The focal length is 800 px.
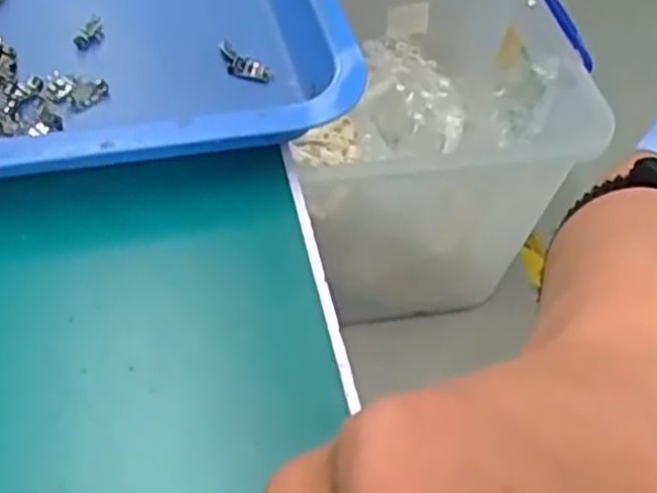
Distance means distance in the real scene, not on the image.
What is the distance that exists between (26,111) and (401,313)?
34.71 inches

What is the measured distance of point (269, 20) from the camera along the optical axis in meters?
0.492

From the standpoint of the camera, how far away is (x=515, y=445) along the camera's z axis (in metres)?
0.113

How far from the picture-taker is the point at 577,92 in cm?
105.2

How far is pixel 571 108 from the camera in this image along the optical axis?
103.2cm

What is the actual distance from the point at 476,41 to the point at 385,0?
6.66 inches

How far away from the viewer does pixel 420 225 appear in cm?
107.1

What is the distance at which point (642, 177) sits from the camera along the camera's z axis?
0.292 meters

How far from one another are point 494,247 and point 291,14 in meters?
0.722

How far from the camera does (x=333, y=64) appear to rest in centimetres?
43.4

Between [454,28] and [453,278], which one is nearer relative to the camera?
[453,278]

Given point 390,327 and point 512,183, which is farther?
point 390,327

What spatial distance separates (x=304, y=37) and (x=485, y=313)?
0.867 m

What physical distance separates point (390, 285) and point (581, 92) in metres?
0.371

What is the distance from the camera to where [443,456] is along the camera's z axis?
107 mm

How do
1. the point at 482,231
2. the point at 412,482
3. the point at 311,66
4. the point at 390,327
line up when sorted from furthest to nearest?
the point at 390,327
the point at 482,231
the point at 311,66
the point at 412,482

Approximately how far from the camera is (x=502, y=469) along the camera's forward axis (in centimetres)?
10.7

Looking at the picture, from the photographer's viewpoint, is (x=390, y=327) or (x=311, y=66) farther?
(x=390, y=327)

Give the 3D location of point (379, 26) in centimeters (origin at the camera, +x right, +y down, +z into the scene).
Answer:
(8.6, -36.7, 135.8)

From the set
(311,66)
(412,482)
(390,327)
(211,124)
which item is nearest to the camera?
(412,482)

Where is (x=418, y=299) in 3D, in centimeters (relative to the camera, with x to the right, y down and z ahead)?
(13.6, 8.0, 122.4)

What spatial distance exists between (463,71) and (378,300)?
0.462 metres

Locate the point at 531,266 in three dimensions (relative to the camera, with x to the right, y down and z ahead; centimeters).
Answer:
(34.3, 3.4, 138.0)
